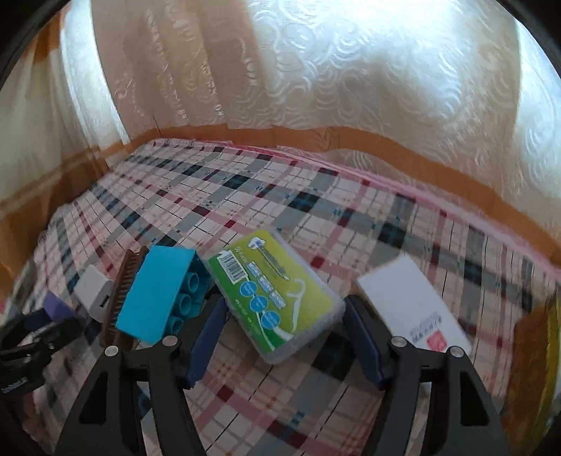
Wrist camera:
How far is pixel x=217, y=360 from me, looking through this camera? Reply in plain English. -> The camera is separated from pixel x=217, y=360 by 4.4 inches.
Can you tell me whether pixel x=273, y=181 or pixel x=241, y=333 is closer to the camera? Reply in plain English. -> When pixel x=273, y=181 and pixel x=241, y=333 are compared by distance to the camera, the closer is pixel x=241, y=333.
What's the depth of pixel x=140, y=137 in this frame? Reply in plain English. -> In camera coordinates, pixel x=140, y=137 has a depth of 15.8 inches.
